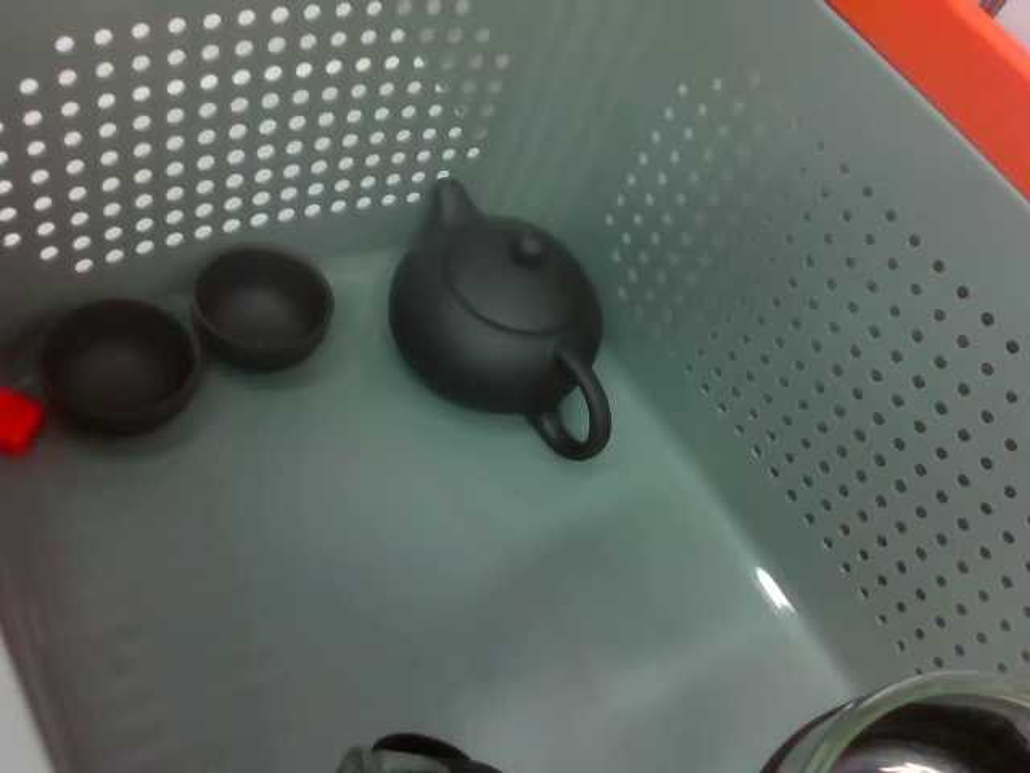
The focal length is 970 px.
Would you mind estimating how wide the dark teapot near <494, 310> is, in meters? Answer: 0.078 m.
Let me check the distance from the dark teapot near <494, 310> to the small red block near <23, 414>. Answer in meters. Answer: 0.152 m.
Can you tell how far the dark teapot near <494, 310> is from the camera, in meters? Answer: 0.338 m.
